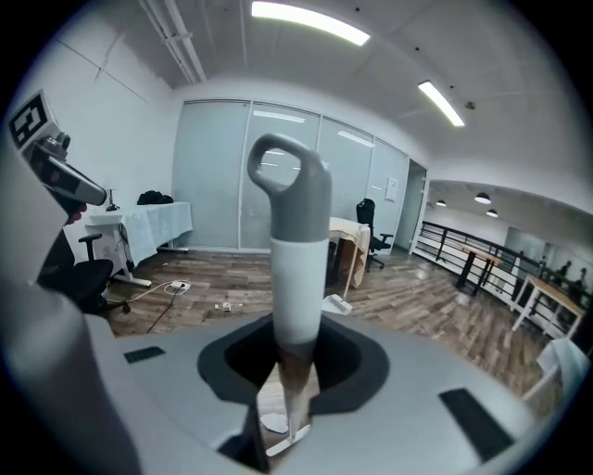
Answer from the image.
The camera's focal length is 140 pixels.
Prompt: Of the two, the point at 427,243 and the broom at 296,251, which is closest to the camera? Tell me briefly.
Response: Looks like the broom at 296,251.

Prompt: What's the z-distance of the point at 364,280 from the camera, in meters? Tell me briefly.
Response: 1.80 metres.

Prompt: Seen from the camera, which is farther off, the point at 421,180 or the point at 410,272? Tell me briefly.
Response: Probably the point at 421,180.

